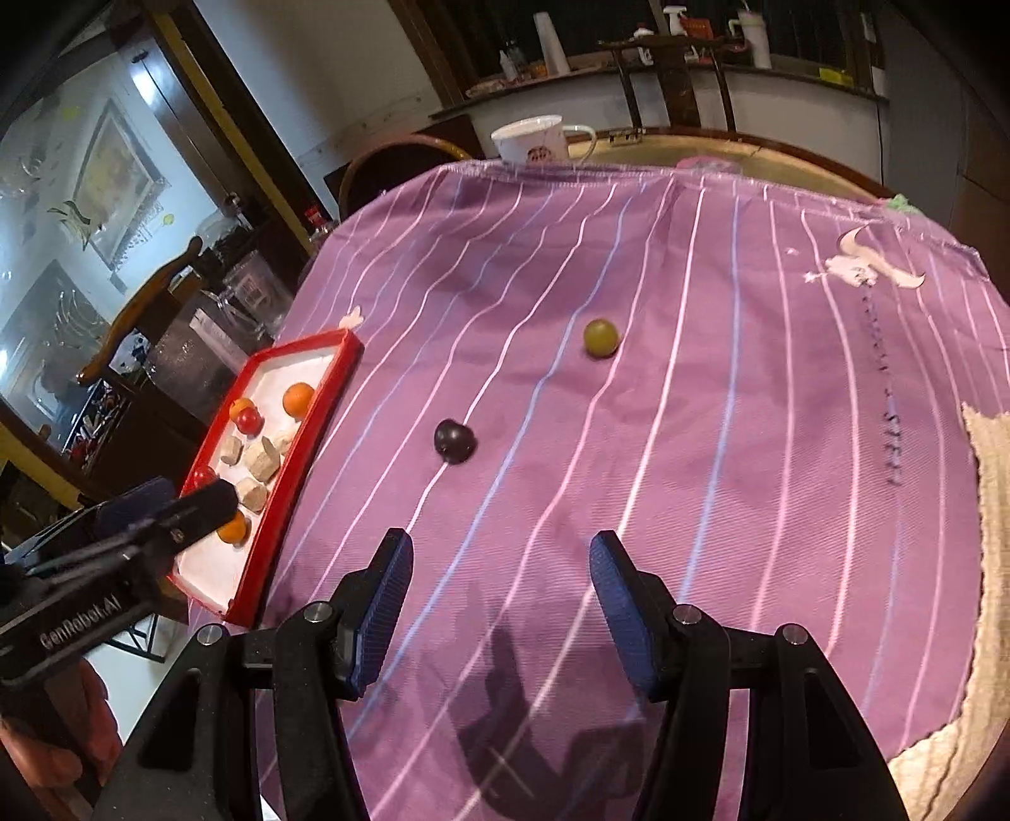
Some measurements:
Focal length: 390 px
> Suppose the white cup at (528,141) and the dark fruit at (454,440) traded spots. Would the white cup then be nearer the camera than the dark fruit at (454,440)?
Yes
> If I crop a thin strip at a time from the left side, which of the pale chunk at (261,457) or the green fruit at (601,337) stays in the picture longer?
The green fruit
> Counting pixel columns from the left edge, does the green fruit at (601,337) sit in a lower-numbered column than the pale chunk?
No
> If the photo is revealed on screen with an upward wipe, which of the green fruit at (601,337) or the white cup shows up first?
The green fruit
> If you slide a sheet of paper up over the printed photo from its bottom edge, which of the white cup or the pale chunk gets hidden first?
The pale chunk
